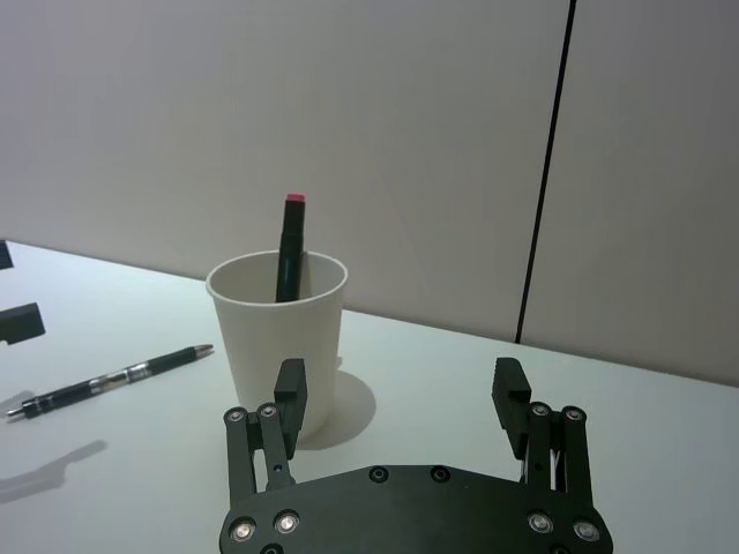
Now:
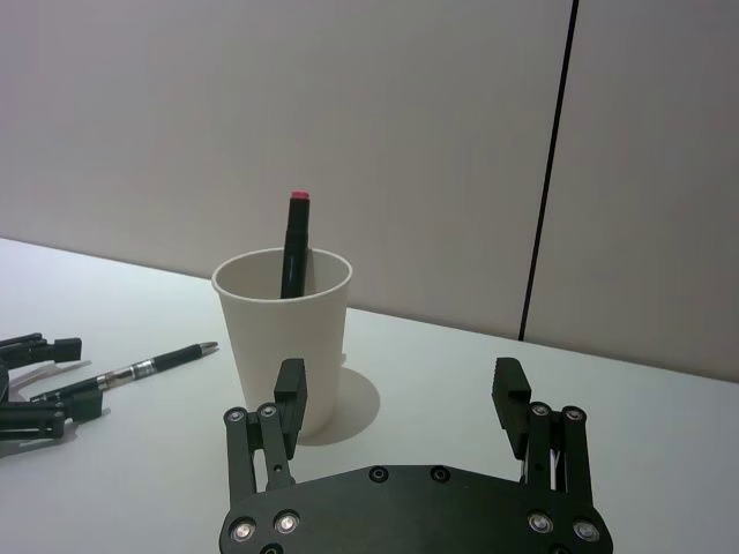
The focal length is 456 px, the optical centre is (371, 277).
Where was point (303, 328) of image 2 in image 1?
[298, 331]
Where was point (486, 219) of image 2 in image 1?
[483, 221]
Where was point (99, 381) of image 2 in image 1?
[92, 385]
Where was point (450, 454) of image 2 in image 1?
[448, 457]
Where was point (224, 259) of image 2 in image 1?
[219, 261]
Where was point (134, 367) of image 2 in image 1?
[128, 370]
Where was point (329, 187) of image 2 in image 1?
[325, 188]
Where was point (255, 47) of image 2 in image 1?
[250, 47]
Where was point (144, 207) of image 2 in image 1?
[139, 208]
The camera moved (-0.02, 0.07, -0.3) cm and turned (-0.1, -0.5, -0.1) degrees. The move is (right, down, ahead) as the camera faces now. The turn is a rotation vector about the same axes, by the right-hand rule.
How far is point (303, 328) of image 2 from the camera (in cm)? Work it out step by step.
Same point in image 1: (298, 331)
Lens distortion: small
With the camera's turn undone = (298, 331) rotated by (0.1, 0.5, 0.1) degrees = (302, 330)
Parallax in y = 330 − 328 = 2 px, too small to triangulate
Depth by eye ≈ 26.2 cm
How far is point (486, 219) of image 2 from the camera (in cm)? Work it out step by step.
Same point in image 1: (483, 221)
Lens distortion: small
With the camera's turn undone = (483, 221) rotated by (0.1, 0.5, 0.1) degrees = (487, 220)
Parallax in x = 487 − 486 = 1 px, too small to triangulate
Depth by eye ≈ 40.6 cm
